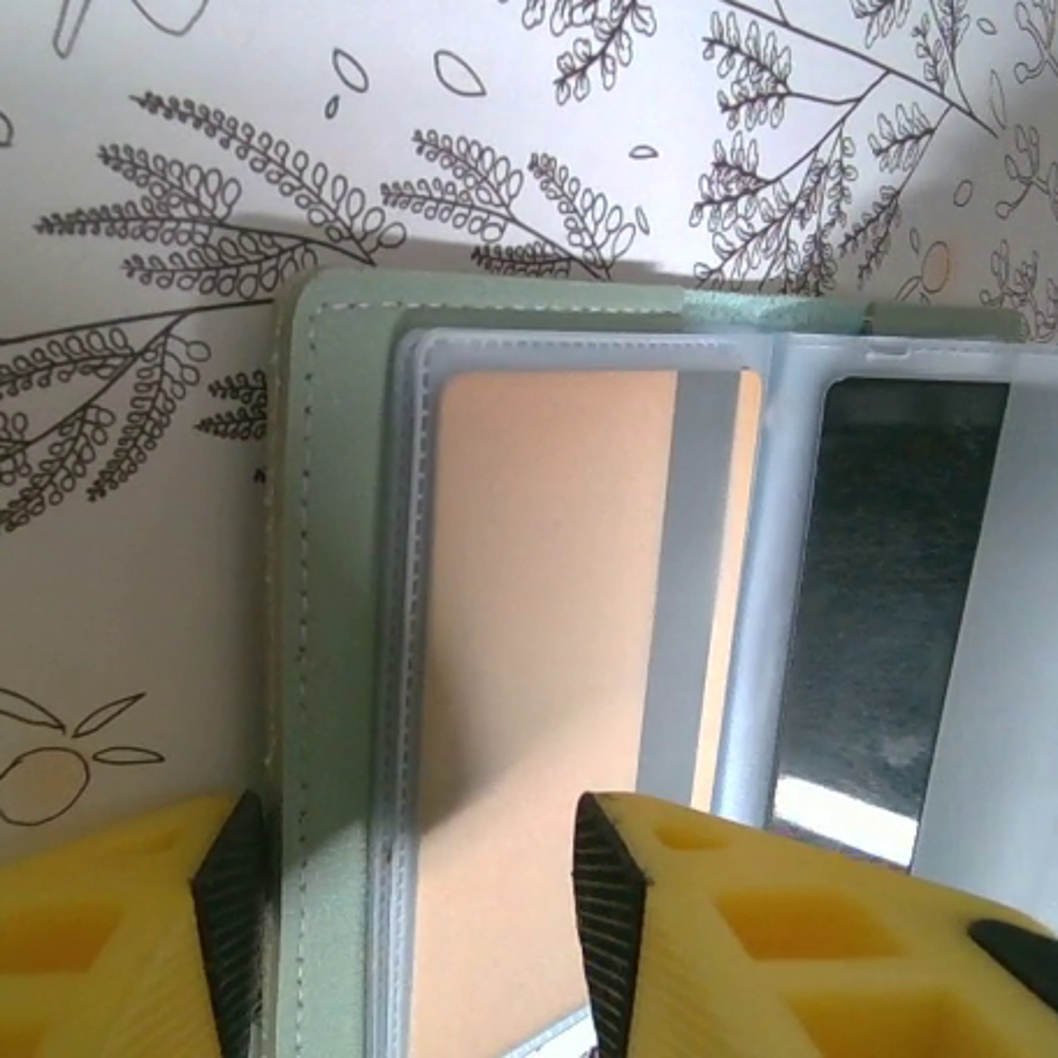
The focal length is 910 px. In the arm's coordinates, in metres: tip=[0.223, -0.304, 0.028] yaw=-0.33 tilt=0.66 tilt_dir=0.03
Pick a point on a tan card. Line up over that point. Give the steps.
Tan card: at (546, 690)
Spot straight below the gripper: (398, 815)
Error right in the image: about 0.020 m
Error up in the image: about 0.009 m
Image right, in the arm's axes = (cos(yaw), sin(yaw)) = (cos(-0.33), sin(-0.33)) = (0.946, -0.324)
Image up, in the arm's axes = (-sin(yaw), cos(yaw)) = (0.324, 0.946)
Move = error right * image right + error up * image up = 0.020 * (0.946, -0.324) + 0.009 * (0.324, 0.946) = (0.022, 0.002) m
Goal = tip + move = (0.223, -0.304) + (0.022, 0.002) = (0.245, -0.302) m
Length of the move = sqrt(0.022^2 + 0.002^2) = 0.022 m
Lined up before moving (within 0.02 m)? 0.022 >= 0.02, so no
